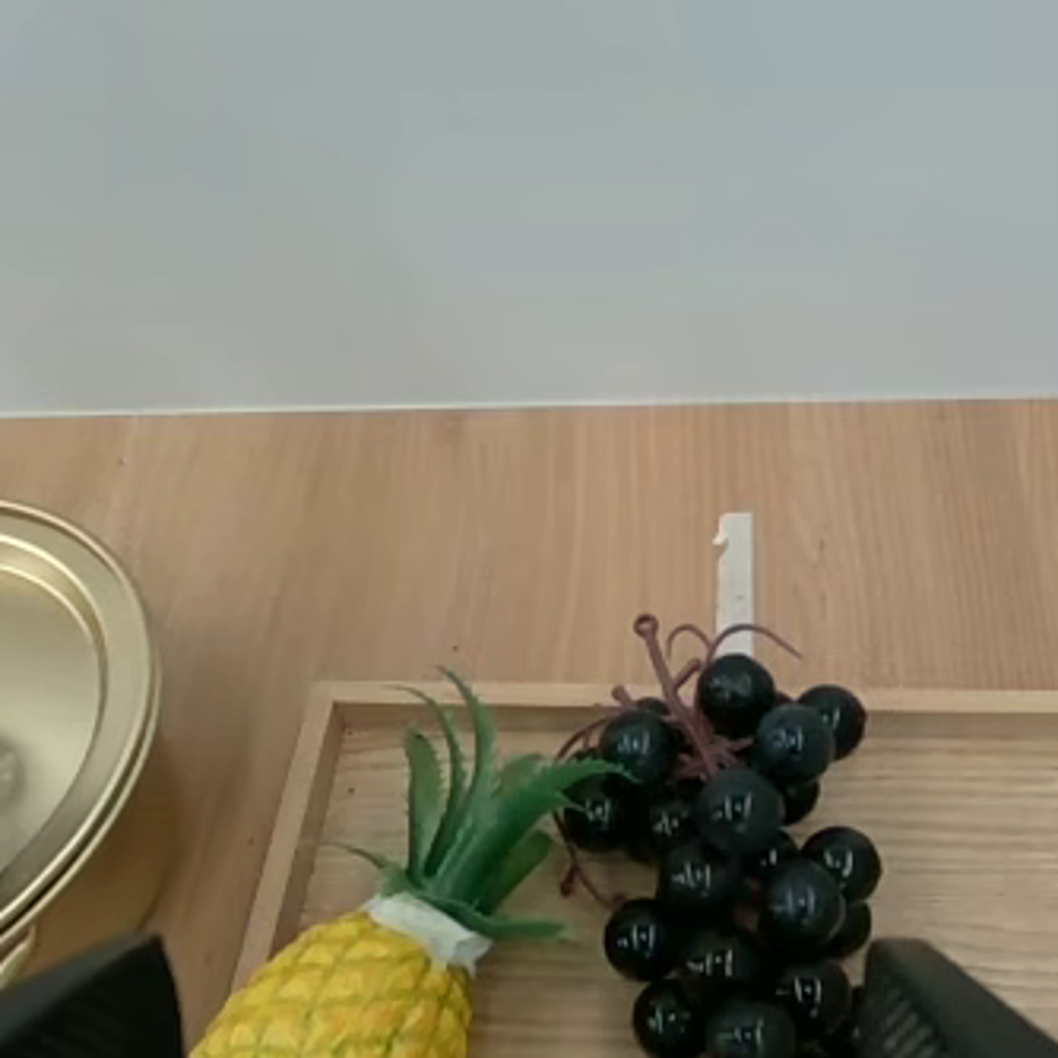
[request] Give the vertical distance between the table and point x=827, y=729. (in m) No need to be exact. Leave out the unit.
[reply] 0.06
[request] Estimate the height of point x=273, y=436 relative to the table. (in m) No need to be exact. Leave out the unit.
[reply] 0.00
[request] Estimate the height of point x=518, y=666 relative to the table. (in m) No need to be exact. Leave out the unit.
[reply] 0.00
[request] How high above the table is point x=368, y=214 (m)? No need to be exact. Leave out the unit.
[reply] 0.09
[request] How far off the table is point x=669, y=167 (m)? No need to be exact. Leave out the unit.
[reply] 0.10
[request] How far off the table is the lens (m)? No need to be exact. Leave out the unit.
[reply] 0.33
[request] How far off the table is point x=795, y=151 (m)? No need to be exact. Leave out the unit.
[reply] 0.11
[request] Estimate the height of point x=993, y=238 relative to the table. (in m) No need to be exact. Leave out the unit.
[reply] 0.07
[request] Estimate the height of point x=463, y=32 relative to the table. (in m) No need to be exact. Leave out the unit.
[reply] 0.15
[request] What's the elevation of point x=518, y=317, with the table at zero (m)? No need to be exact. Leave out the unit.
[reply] 0.04
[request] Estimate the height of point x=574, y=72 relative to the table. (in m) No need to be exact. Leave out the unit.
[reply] 0.14
